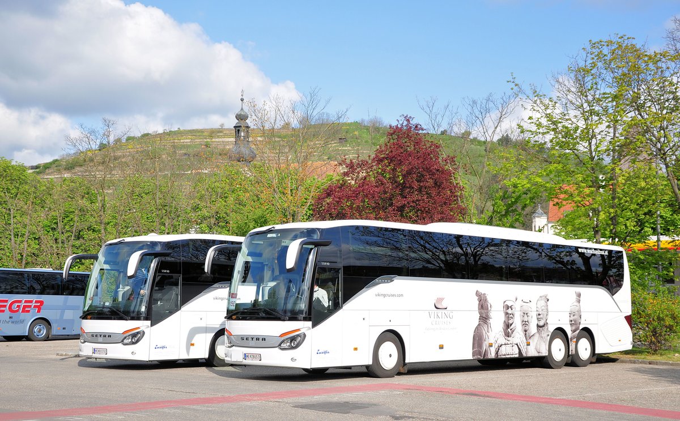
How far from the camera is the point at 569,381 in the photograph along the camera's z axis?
15.9m

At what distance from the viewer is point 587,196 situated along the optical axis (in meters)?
24.3

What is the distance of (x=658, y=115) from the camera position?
23047 millimetres

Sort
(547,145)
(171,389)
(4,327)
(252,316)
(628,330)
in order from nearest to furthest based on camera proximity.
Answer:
(171,389) → (252,316) → (628,330) → (547,145) → (4,327)

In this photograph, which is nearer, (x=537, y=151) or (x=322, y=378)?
(x=322, y=378)

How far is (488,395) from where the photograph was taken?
1284 centimetres

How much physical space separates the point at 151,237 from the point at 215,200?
25.0m

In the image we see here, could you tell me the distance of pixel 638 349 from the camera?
936 inches

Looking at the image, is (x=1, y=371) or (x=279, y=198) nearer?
(x=1, y=371)

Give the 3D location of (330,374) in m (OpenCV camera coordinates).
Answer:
(-0.23, 3.75, 17.62)

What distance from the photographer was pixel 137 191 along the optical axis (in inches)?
1624

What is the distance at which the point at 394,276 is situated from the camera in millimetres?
16406

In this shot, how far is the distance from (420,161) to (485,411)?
70.7 ft

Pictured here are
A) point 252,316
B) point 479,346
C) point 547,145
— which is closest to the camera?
point 252,316

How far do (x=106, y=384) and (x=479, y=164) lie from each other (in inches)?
1218

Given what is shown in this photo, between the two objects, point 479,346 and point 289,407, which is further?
point 479,346

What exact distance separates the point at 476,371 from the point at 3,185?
173 ft

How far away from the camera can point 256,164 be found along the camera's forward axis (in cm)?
3734

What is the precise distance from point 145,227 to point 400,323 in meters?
26.9

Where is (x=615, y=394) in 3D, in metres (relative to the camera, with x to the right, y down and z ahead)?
(4.75, 3.16, 13.27)

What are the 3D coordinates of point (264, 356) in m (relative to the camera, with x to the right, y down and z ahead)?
(-1.48, 2.88, 15.18)

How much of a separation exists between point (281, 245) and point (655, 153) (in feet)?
45.4

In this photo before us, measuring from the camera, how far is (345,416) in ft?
32.2
